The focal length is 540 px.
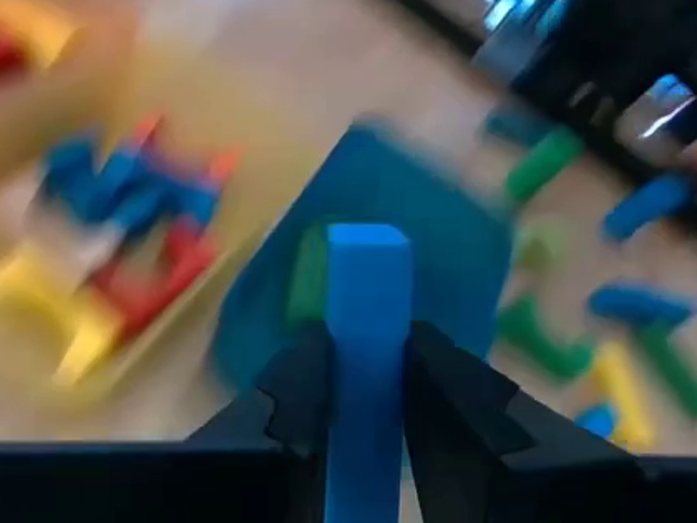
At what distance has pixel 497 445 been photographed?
0.204ft

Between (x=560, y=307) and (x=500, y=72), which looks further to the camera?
(x=500, y=72)

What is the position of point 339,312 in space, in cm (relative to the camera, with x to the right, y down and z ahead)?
(-0.2, 0.9, 9.4)

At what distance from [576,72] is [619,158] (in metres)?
0.105

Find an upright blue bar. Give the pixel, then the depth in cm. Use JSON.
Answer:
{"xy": [365, 362], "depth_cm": 9.4}

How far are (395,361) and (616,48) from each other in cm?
56.6

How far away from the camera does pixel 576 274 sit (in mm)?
471

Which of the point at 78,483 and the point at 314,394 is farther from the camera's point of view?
the point at 314,394

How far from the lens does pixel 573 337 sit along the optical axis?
0.423 m

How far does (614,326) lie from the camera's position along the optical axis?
0.455 metres

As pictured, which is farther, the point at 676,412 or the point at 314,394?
the point at 676,412

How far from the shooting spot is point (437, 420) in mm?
78

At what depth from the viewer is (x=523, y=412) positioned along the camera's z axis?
7.0 centimetres

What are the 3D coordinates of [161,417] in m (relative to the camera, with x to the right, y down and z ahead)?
(-0.090, 0.075, 0.251)

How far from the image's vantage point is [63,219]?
26.6 cm

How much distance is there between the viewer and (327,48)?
0.494 m

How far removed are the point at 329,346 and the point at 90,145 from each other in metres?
0.246

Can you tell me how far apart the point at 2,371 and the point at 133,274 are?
0.258 feet
